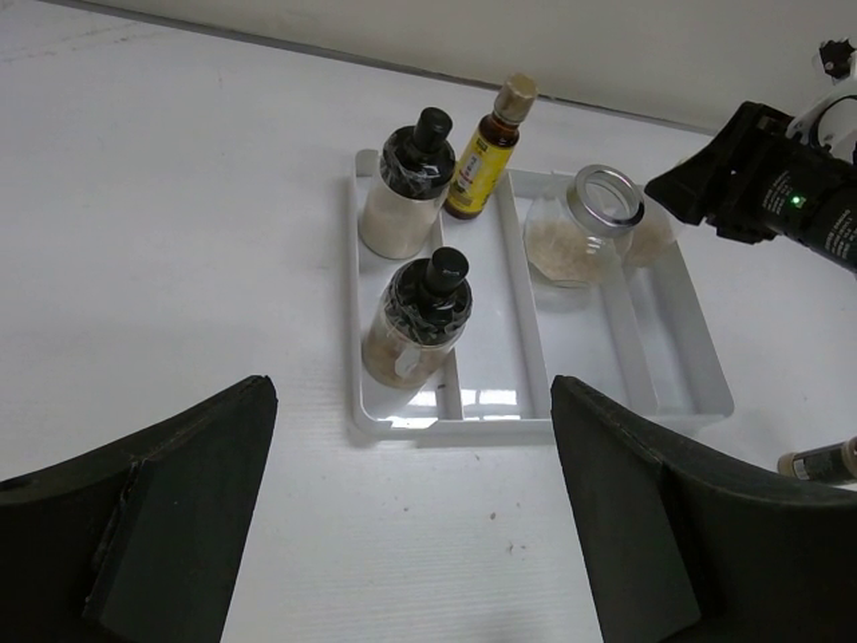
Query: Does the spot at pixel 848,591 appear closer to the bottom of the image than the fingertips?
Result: yes
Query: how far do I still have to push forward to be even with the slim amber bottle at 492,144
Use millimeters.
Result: ~320 mm
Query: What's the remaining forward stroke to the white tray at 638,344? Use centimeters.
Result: ~21.1 cm
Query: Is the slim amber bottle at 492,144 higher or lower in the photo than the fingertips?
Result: higher
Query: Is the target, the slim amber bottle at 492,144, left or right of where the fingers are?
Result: right
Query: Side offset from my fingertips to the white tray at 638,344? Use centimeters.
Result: right 19.7 cm
